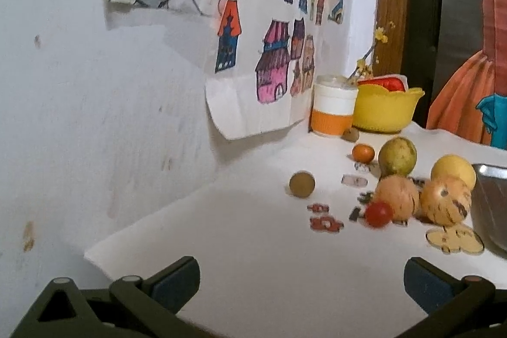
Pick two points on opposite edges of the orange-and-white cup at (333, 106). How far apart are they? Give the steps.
Actual size ~ 7.6 cm
Edges: (313, 104), (353, 108)
Size in pixels = sqrt((353 - 313)**2 + (108 - 104)**2) = 40 px
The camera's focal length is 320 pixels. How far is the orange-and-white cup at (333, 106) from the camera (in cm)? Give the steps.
Distance = focal length * actual size / size in pixels = 320 * 7.6 / 40 = 60.8 cm
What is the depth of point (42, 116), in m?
0.146
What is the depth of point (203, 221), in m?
0.260
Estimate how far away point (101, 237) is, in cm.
21.1
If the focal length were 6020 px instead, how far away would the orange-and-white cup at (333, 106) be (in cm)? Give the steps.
Distance = focal length * actual size / size in pixels = 6020 * 7.6 / 40 = 1143.8 cm
